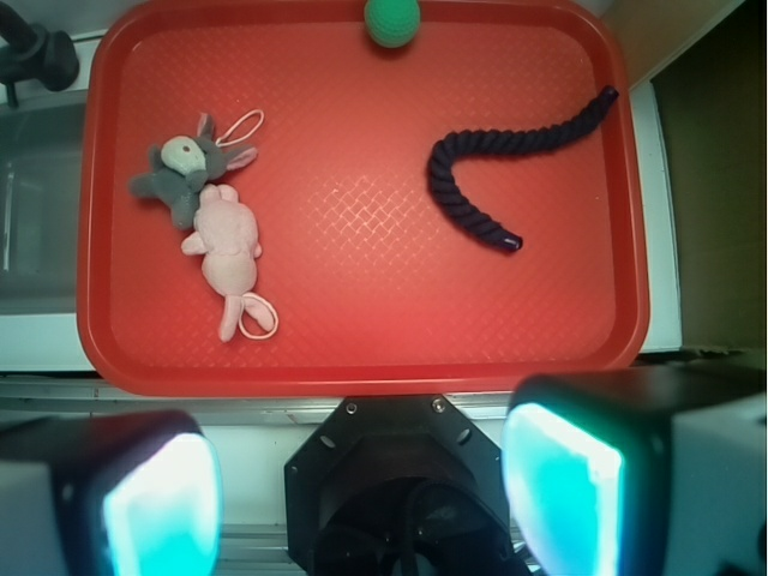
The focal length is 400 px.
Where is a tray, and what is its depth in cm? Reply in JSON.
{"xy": [360, 348], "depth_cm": 28.0}
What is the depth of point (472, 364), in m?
0.280
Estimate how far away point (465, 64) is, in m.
0.293
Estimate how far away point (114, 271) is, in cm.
27.9
